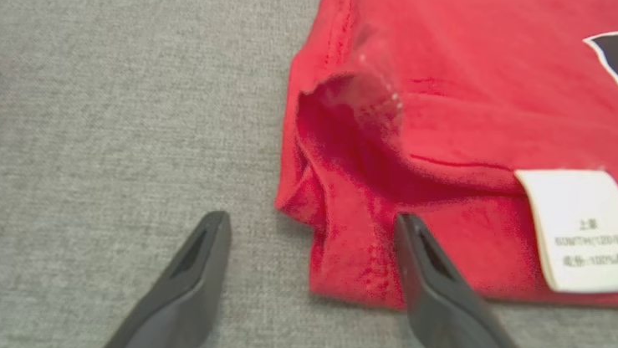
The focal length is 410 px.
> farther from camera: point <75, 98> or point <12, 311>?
point <75, 98>
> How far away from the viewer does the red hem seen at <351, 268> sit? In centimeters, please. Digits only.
9.6
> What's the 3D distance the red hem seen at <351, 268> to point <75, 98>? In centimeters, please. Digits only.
10.3
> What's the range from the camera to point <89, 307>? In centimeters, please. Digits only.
9.0
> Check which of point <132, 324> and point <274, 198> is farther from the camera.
point <274, 198>
